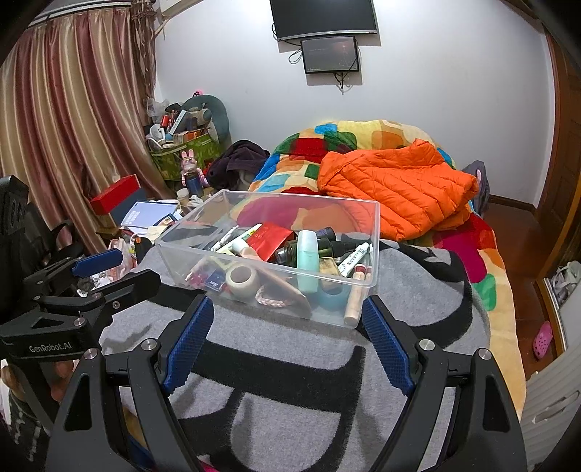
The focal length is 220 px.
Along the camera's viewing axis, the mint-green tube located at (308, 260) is 9.6 inches out.
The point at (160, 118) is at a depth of 65.9 inches.
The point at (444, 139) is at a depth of 51.0 inches.
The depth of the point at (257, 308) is 9.8 inches.
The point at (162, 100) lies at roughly 67.9 inches from the camera.
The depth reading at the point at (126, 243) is 30.5 inches.
